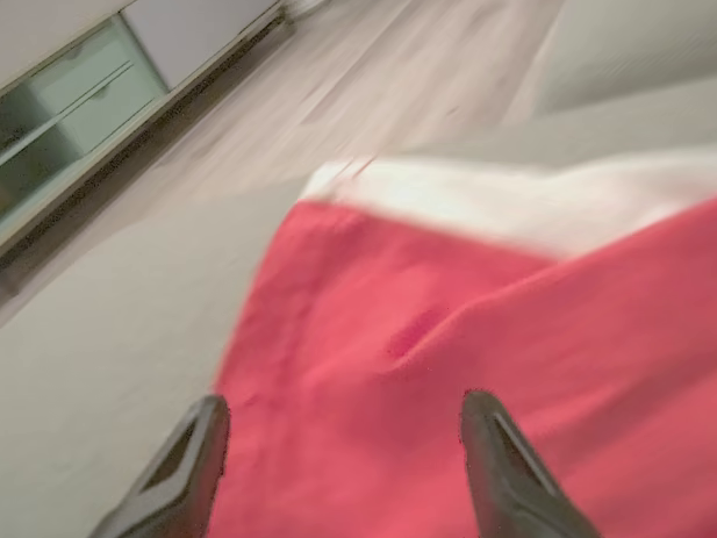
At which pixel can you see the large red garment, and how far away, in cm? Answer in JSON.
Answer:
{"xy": [637, 401], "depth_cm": 11.5}

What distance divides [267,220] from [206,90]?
268.4 centimetres

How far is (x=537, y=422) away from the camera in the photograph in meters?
0.12

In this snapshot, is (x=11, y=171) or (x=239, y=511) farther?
(x=11, y=171)

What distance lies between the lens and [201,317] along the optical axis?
315 millimetres

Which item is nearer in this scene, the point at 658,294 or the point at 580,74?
the point at 658,294

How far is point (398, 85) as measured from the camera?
170.8 cm

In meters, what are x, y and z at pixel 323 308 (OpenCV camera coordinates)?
(-0.010, 0.012, 0.166)

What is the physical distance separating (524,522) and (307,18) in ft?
10.88

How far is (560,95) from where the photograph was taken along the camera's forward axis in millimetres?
501

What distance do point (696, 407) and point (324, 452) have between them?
0.08 metres

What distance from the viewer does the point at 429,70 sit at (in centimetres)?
169.8

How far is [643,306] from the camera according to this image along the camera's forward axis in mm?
120

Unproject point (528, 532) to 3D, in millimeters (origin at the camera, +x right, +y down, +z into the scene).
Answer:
(23, 35, 73)

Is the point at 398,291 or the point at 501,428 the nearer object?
the point at 501,428

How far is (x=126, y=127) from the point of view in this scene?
214.0cm

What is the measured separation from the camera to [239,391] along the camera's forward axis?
0.524 feet

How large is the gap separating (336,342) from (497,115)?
1.20 meters
